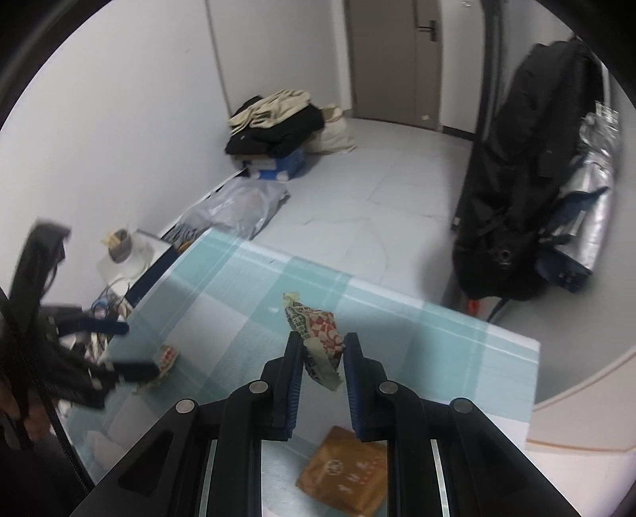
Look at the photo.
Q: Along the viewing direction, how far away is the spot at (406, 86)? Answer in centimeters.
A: 158 centimetres.
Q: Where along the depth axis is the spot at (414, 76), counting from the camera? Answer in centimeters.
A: 147 centimetres.
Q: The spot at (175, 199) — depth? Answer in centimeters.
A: 94 centimetres.
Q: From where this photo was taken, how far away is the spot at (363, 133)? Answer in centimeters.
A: 169 centimetres.
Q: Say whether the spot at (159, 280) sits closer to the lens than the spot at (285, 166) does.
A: Yes.
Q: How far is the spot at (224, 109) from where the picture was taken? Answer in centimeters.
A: 96 centimetres.
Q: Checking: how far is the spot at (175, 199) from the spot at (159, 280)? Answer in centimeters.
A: 89 centimetres.
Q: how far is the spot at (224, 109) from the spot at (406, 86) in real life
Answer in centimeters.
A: 160 centimetres.
